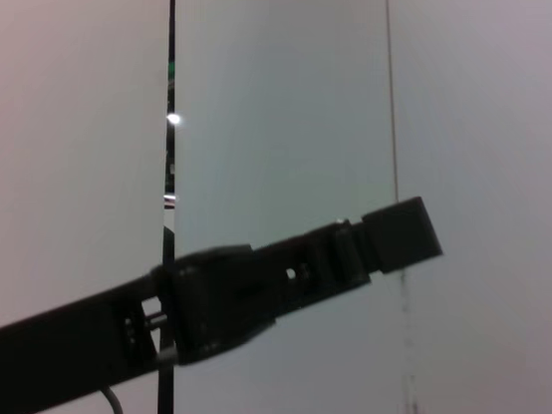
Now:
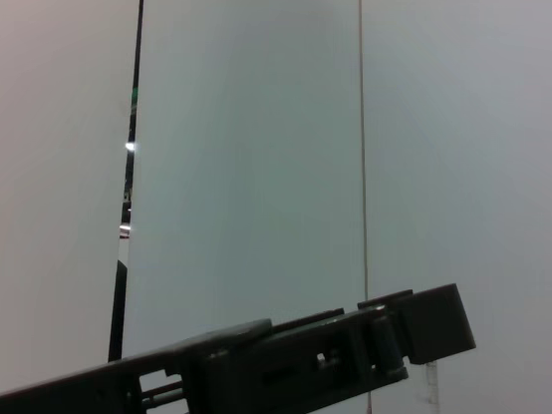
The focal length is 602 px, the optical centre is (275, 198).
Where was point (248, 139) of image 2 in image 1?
[281, 104]
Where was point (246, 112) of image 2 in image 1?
[278, 78]
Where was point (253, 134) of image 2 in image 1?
[285, 99]
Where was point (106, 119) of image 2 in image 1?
[145, 93]
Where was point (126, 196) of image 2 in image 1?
[168, 168]
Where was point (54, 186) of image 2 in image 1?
[100, 160]
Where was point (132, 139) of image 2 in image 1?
[171, 110]
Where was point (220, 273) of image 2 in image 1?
[260, 237]
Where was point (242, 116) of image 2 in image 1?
[274, 82]
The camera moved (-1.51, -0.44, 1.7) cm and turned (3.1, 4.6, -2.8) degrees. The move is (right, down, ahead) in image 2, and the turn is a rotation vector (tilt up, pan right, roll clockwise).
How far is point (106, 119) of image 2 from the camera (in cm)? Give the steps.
In image 1: (145, 93)
Lens distortion: small
Without the rotation = (145, 93) rotated by (-3.1, -4.6, 2.8) degrees = (99, 117)
Parallax in x = 99 - 106 = -7 px, too small to triangulate
Depth ~ 82.7 cm
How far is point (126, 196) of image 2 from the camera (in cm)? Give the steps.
In image 1: (168, 168)
Lens distortion: small
Without the rotation = (168, 168) rotated by (-3.1, -4.6, 2.8) degrees = (118, 194)
Parallax in x = 118 - 126 = -8 px, too small to triangulate
Depth ~ 82.9 cm
